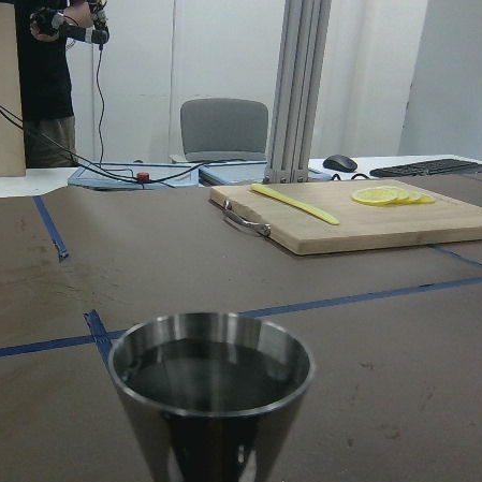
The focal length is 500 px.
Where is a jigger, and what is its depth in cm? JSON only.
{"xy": [213, 385], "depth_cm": 18.6}
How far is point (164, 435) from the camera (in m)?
0.146
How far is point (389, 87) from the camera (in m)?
2.497
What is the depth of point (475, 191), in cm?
84.0
